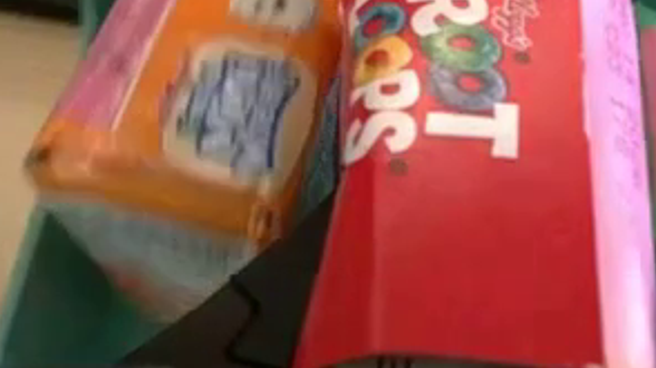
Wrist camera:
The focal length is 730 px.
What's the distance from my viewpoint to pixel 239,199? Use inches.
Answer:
Around 4.0 inches
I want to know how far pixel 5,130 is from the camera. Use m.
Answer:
Around 0.234 meters
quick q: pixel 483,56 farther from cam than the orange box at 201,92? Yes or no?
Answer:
No
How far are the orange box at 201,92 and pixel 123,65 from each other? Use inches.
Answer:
Around 0.5 inches
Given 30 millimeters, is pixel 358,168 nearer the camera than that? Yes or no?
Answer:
No
